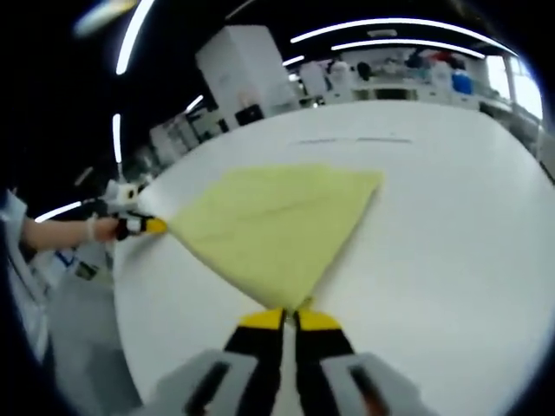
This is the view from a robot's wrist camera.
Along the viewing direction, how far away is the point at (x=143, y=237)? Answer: 39.6 centimeters.
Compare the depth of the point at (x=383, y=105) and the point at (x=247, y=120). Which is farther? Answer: The point at (x=247, y=120).
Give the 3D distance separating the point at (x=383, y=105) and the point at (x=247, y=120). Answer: 233.0 centimeters.
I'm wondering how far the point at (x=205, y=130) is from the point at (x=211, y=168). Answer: 529.5 centimeters.
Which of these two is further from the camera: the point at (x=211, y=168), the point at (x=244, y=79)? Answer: The point at (x=244, y=79).
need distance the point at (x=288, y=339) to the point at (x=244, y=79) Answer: 307.6 centimeters.
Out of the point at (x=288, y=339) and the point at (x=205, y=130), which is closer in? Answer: The point at (x=288, y=339).
